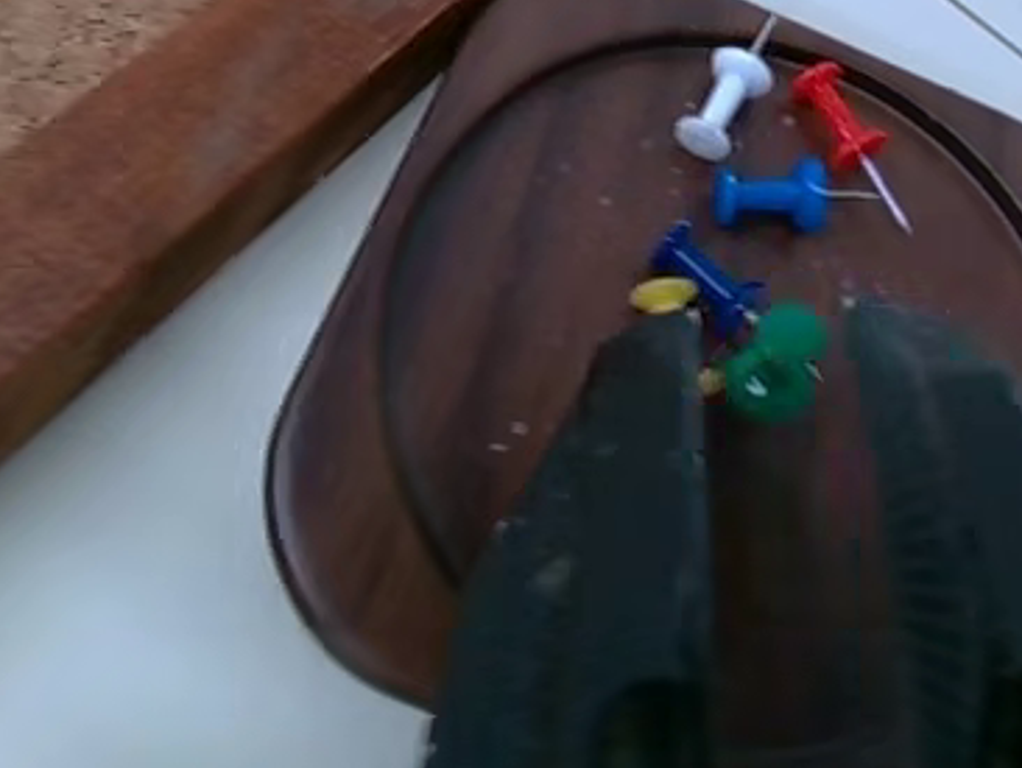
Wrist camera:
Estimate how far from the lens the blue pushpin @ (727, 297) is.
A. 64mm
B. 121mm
B.
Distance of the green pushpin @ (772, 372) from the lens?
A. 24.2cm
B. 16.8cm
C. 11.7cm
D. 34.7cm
C.
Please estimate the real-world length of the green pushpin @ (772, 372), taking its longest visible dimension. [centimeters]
1.3cm
